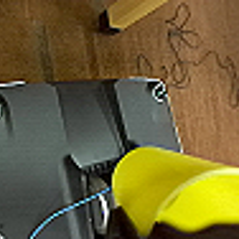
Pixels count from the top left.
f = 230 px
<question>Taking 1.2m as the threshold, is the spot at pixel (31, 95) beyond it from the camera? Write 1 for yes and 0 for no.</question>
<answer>0</answer>
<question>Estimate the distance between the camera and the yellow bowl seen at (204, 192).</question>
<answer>roughly 0.157m</answer>
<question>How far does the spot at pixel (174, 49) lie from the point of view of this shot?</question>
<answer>roughly 1.350m</answer>
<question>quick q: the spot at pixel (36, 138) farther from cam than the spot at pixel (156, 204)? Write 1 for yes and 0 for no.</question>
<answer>1</answer>
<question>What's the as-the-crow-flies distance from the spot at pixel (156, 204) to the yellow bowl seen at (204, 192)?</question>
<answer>roughly 0.064m</answer>
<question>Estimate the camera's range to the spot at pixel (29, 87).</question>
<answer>roughly 0.516m</answer>
